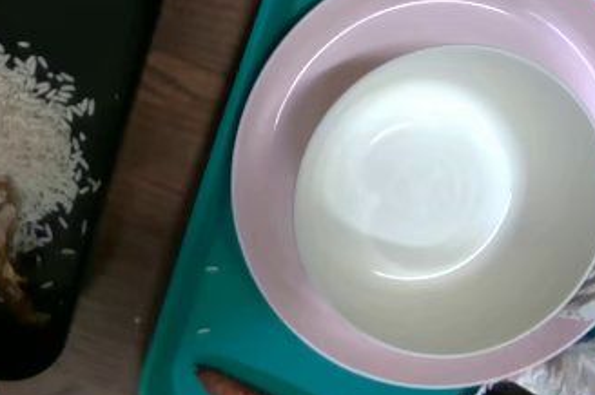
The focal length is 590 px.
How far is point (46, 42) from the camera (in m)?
0.253
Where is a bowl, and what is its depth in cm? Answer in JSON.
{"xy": [454, 178], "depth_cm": 26.3}
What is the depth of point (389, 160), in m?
0.261
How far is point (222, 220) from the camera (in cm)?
26.7
